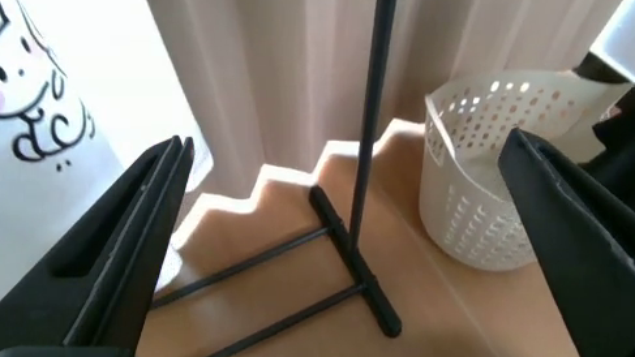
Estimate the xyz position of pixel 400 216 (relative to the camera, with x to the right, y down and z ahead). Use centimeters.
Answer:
(21.3, 9.7, 109.6)

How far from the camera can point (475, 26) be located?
0.996 meters

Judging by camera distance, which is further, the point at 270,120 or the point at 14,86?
the point at 270,120

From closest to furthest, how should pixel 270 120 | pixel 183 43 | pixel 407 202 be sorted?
pixel 183 43 → pixel 270 120 → pixel 407 202

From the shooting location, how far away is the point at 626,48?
1.240 meters

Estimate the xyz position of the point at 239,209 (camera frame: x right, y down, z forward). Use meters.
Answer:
(-0.201, 0.077, 1.103)

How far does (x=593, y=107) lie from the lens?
0.908m

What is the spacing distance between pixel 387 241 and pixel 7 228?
0.818m

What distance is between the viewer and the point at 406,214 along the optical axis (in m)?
1.101

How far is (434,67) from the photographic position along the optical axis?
3.458ft

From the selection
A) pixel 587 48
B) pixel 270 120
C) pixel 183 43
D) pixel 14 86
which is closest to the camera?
pixel 14 86

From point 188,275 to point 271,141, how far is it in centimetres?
37.1

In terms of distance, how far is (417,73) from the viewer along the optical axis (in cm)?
107.7

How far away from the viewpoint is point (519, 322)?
0.937 m

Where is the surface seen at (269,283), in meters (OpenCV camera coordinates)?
(-0.111, 0.241, 0.993)

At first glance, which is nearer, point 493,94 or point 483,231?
point 483,231

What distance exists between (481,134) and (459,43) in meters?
0.240

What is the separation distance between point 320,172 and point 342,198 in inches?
4.08

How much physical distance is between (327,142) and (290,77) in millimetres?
374

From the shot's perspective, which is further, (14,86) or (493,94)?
(493,94)

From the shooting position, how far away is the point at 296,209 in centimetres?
110.9

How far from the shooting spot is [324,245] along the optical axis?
104.7 centimetres

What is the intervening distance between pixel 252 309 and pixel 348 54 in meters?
0.604
